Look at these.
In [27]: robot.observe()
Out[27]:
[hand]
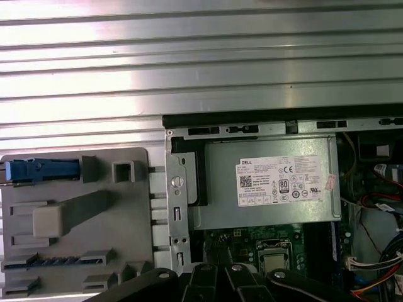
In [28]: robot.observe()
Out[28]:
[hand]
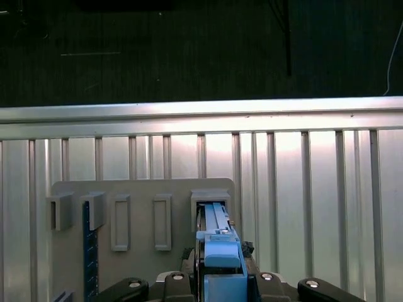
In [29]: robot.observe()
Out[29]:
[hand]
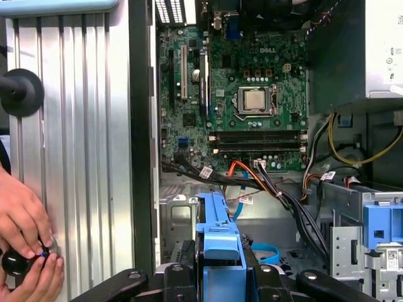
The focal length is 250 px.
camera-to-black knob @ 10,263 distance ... 40.3 cm.
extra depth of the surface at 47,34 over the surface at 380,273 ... 15.7 cm.
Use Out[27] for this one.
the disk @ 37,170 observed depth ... 24.7 cm.
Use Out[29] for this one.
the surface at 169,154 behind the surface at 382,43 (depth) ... 14.2 cm.
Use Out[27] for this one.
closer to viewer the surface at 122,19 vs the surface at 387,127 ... The surface at 387,127.
